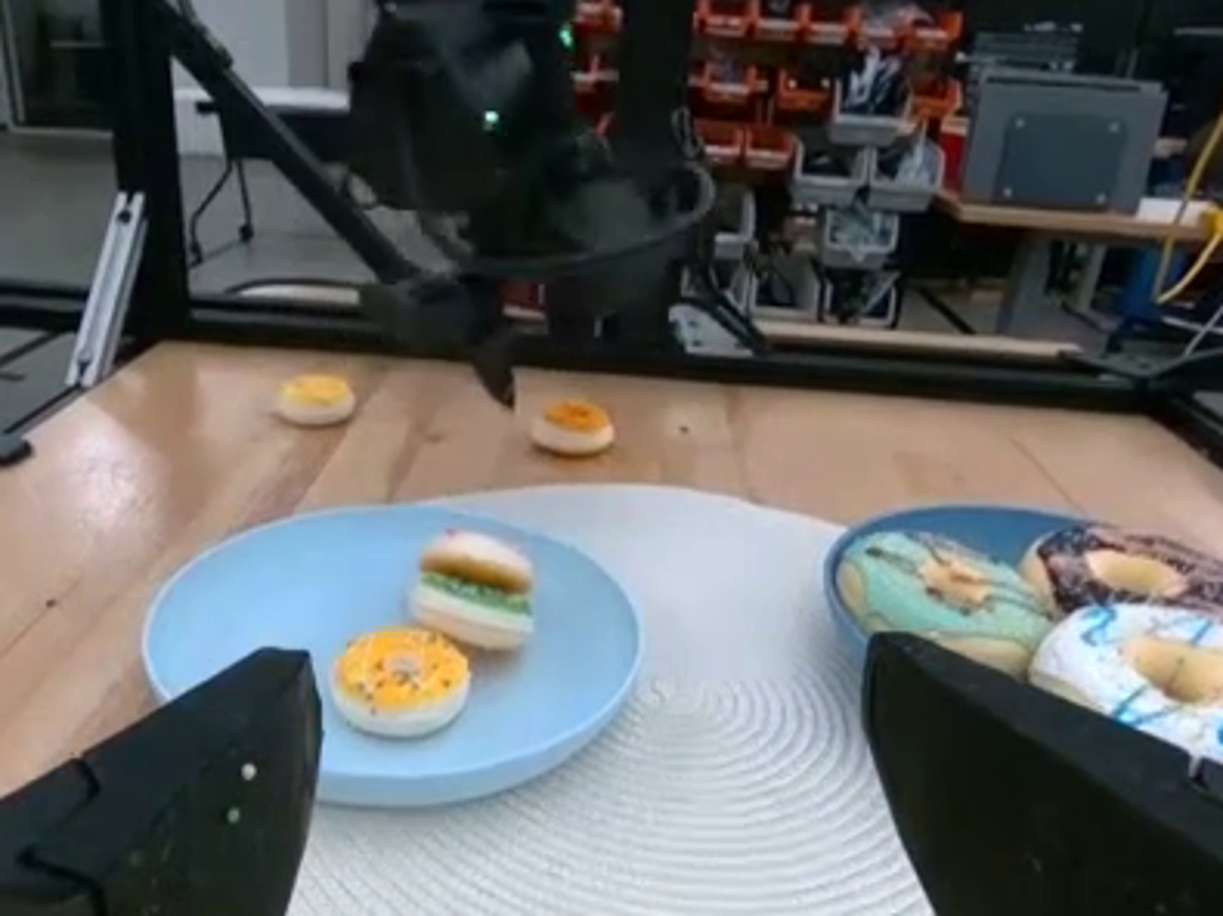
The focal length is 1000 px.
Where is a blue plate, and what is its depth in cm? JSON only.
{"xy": [298, 586], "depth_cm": 42.2}
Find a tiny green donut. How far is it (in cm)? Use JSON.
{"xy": [924, 586], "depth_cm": 37.3}
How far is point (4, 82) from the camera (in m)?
4.58
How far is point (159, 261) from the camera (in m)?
0.74
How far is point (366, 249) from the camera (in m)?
0.72
